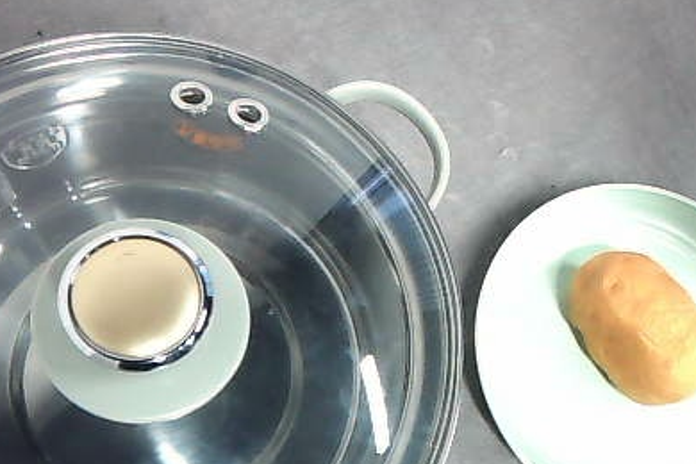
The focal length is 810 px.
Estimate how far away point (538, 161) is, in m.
0.52
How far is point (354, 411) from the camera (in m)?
0.41
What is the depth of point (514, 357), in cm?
48.2
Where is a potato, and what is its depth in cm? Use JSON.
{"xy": [643, 327], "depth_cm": 44.2}
